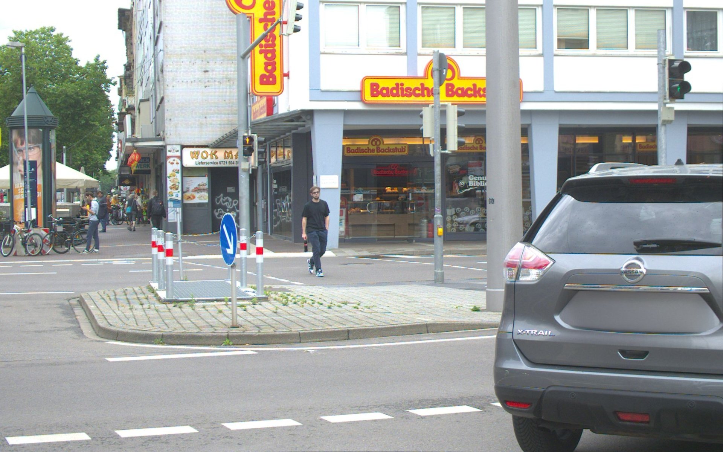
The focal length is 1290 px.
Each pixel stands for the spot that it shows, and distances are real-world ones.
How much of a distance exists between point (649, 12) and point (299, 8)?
9.92 meters

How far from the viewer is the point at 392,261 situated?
29992 mm

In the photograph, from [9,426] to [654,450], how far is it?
4458 mm

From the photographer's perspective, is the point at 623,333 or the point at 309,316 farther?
the point at 309,316

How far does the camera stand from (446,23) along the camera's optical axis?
35.4 meters

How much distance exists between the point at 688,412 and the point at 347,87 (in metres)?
29.3

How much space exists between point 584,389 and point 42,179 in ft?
116

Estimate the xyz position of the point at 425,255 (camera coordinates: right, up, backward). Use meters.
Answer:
(1.66, -0.86, -32.37)

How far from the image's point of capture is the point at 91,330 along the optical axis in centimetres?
1594

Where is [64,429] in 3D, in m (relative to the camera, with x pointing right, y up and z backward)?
(-1.93, -1.36, -8.46)

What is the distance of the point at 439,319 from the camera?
15.7m

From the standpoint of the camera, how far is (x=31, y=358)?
12624 mm

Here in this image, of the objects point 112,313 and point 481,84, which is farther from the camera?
point 481,84

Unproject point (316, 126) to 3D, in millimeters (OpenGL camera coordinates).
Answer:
(-1205, 2678, -36783)

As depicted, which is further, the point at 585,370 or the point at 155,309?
the point at 155,309

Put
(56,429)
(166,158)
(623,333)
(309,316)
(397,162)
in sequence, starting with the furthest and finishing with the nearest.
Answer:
(166,158) > (397,162) > (309,316) > (56,429) > (623,333)

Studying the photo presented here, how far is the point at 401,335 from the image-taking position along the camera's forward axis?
14372mm

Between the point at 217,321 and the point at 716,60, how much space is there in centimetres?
2485

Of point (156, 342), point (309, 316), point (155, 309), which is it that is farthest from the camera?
point (155, 309)

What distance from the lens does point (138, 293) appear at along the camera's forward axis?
2047 centimetres

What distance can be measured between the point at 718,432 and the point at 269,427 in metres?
3.57

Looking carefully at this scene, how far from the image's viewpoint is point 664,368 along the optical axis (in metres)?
5.97

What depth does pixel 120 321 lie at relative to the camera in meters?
15.5
